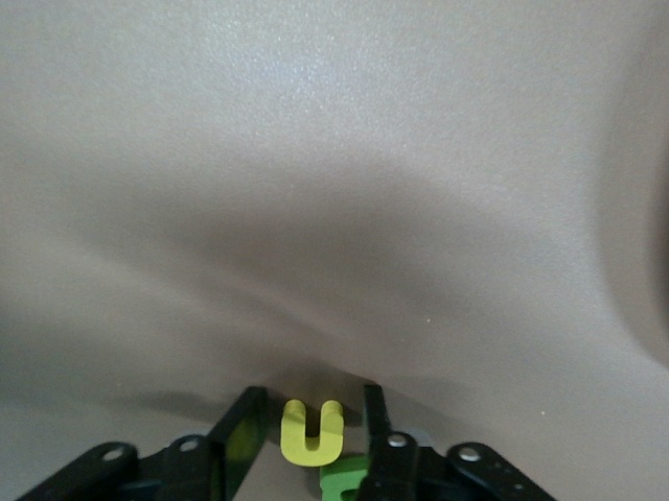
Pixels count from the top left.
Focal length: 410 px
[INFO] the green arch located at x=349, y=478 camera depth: 15.6 centimetres
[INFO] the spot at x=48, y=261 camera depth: 13.4 centimetres
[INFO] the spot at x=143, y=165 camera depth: 12.8 centimetres
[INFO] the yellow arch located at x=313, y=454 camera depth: 15.2 centimetres
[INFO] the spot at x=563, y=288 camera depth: 14.7 centimetres
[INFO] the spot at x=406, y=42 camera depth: 12.2 centimetres
